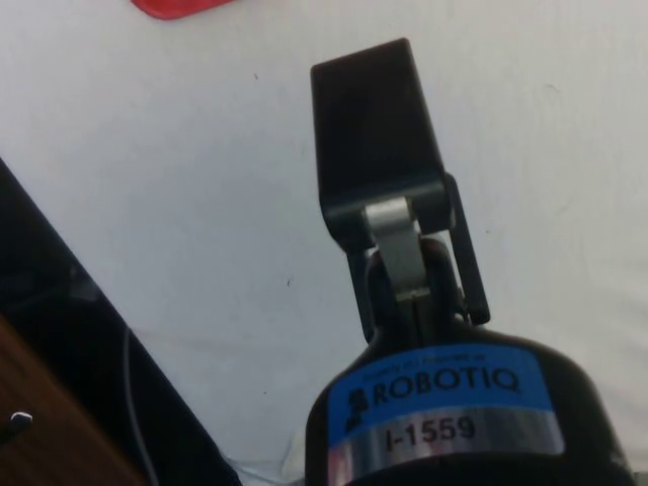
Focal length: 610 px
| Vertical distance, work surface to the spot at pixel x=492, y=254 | 0.0 inches |
